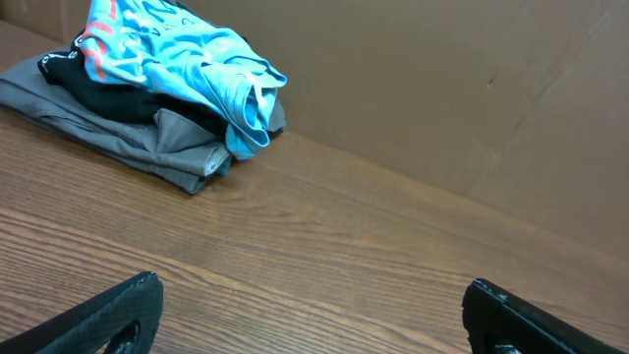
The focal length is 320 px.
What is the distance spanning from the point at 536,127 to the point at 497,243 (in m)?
0.230

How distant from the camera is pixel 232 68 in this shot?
0.364m

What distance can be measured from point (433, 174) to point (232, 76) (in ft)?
1.488

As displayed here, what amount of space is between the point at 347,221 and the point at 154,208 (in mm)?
234

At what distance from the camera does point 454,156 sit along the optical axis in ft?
2.034

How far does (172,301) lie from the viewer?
0.249 m

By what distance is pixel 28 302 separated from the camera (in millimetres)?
211

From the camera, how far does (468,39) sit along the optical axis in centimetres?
51.4

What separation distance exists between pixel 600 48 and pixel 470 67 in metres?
0.206

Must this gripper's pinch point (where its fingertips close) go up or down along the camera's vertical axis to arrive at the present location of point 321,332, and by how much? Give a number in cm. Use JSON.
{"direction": "down", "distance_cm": 10.1}

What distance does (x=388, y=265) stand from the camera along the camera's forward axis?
387mm

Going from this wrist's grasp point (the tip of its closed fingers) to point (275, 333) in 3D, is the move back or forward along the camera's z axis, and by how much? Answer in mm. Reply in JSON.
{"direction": "forward", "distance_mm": 165}

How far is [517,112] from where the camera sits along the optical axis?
1.878 feet

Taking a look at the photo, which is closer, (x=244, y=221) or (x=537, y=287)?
(x=244, y=221)

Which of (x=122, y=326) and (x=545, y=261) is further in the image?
(x=545, y=261)

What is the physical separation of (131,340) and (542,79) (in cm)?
66.8

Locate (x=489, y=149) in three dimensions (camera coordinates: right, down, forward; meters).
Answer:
(0.335, -0.054, 0.610)

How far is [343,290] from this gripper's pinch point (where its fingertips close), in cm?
24.8

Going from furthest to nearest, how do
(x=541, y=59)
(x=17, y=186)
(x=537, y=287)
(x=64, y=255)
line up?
(x=541, y=59) > (x=537, y=287) > (x=17, y=186) > (x=64, y=255)

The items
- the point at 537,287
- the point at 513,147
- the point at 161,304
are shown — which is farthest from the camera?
the point at 513,147

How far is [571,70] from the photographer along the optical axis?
21.00 inches

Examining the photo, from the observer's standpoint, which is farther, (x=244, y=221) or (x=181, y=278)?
(x=244, y=221)

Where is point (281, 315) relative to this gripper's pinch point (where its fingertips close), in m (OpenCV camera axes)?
(-0.029, 0.085, 0.181)

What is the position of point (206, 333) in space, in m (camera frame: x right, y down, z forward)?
(-0.082, 0.118, 0.239)

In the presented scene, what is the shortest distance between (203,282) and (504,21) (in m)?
0.566

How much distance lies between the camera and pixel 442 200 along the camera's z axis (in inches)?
23.93

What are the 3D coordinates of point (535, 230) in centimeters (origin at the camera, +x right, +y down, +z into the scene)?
(45.9, 11.0, 66.1)
